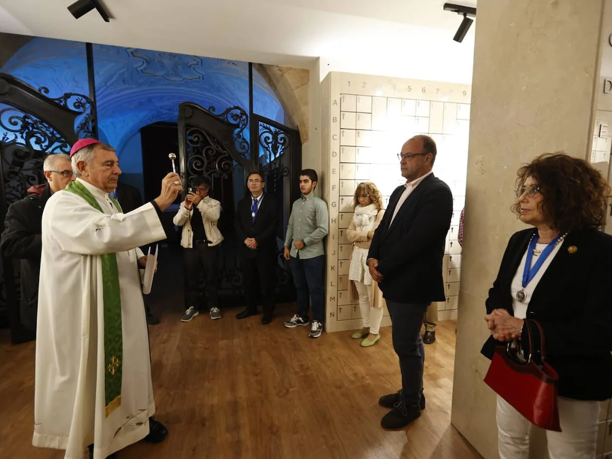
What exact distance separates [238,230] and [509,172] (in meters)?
2.78

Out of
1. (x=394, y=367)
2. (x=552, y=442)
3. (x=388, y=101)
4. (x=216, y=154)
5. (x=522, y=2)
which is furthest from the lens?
(x=216, y=154)

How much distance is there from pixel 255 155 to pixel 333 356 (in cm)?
240

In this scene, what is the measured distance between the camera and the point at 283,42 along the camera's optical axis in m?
3.27

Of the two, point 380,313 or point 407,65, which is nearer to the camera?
point 380,313

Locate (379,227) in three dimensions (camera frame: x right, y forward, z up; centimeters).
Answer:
(49, 208, 1)

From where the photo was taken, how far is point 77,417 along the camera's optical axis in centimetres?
148

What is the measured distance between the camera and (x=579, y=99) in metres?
1.19

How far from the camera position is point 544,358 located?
1.06 meters

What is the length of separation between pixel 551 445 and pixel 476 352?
617 millimetres

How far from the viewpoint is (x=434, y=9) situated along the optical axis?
9.00 ft

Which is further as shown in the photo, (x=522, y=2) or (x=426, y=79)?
(x=426, y=79)

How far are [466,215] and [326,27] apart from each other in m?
2.29

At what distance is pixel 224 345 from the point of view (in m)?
3.00

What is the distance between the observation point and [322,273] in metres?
3.33

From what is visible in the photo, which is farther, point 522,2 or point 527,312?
point 522,2

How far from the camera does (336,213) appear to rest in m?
3.24

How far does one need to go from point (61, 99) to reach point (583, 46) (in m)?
4.11

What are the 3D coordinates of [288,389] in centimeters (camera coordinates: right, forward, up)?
(-13, 233, -118)

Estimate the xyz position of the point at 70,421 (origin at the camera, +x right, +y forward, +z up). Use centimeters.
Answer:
(-115, 156, -94)

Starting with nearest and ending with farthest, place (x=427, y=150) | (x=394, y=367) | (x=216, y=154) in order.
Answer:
(x=427, y=150) → (x=394, y=367) → (x=216, y=154)

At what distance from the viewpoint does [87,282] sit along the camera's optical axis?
151 cm

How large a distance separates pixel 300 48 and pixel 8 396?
3913mm
